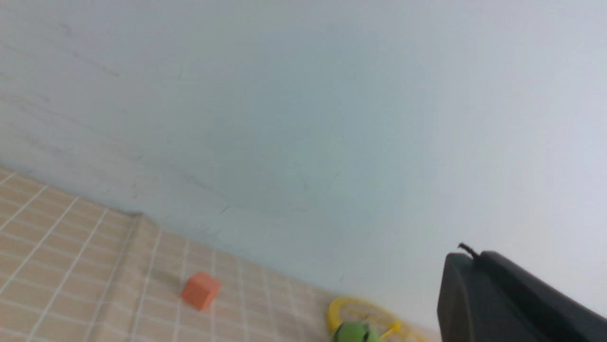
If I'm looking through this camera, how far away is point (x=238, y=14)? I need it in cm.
It's 57.8 cm away.
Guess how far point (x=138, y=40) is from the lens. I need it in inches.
It's roughly 22.6 in from the lens.
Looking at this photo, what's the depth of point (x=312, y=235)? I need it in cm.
Roughly 70.1 cm from the viewpoint.
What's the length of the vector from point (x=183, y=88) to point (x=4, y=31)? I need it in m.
~0.233 m
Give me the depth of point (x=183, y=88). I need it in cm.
Roughly 60.0 cm.
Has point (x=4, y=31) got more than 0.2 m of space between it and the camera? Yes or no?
Yes
